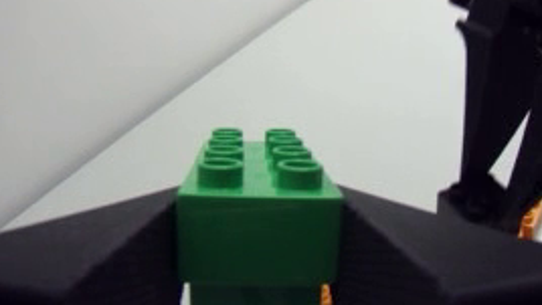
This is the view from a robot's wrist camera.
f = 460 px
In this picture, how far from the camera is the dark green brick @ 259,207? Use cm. around 8.9 centimetres
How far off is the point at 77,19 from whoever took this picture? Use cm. around 60.6 centimetres
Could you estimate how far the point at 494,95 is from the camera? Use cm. around 19.3 centimetres
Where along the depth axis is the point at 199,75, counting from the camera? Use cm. around 77.2 centimetres
